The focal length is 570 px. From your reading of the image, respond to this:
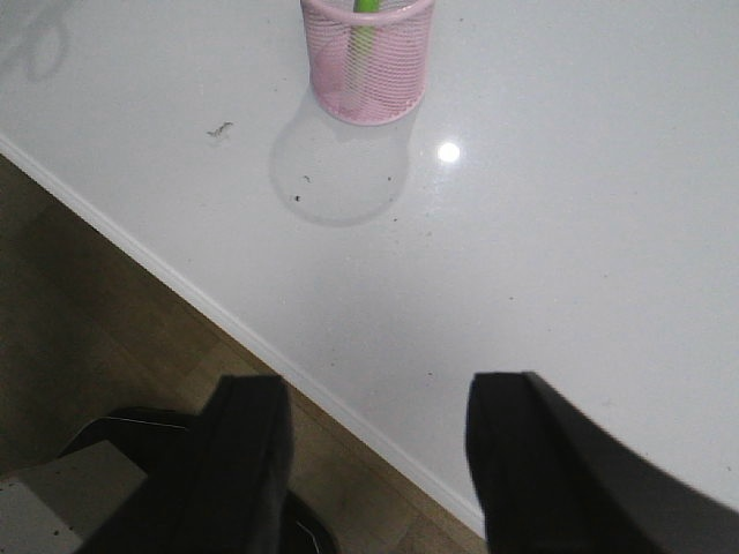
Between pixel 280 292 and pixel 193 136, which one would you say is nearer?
pixel 280 292

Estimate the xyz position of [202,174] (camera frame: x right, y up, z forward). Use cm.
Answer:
(-10.8, 5.9, 37.7)

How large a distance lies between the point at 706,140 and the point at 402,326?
0.798 ft

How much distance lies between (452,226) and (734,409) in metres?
0.189

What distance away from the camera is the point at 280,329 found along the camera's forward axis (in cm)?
33.9

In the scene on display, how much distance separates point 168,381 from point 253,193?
2.821 feet

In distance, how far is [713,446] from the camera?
0.314m

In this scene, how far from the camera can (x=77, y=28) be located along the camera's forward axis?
1.379ft

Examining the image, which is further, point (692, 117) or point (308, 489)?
point (308, 489)

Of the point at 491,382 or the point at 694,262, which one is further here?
the point at 694,262

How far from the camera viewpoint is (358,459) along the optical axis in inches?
41.42

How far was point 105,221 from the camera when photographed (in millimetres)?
366

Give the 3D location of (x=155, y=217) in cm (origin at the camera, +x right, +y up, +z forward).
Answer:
(-13.5, 2.9, 36.5)

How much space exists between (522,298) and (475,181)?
0.084m

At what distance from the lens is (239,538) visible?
75 millimetres

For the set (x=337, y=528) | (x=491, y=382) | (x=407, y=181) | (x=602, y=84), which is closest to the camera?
(x=491, y=382)

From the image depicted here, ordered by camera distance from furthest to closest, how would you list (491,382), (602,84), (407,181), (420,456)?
(602,84), (407,181), (420,456), (491,382)

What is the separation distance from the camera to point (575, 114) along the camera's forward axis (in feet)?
1.289

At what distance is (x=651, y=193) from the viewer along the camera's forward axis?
0.371 metres

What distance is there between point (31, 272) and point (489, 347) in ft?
3.825

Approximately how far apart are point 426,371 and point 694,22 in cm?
33.0

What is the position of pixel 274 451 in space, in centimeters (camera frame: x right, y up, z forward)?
(-1.6, -3.2, 9.7)

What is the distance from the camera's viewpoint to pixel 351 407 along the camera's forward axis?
1.058ft
